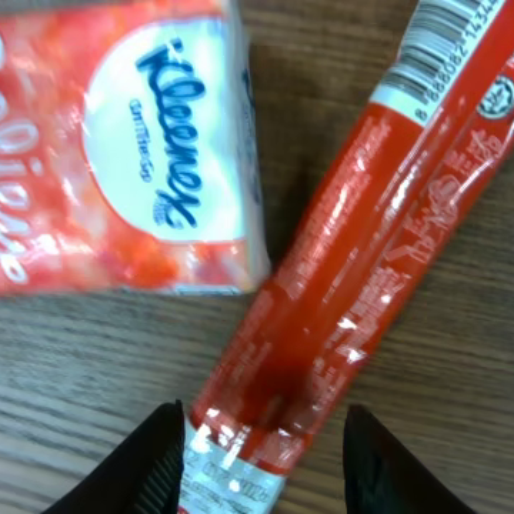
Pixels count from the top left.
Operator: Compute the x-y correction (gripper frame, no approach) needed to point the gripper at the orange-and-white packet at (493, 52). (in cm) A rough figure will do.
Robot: Right 5 cm, then up 7 cm.
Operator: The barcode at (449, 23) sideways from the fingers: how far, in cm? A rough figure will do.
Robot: Right 4 cm.
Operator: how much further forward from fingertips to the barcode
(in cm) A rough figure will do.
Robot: About 3 cm.
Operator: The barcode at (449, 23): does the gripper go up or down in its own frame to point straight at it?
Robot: Up.
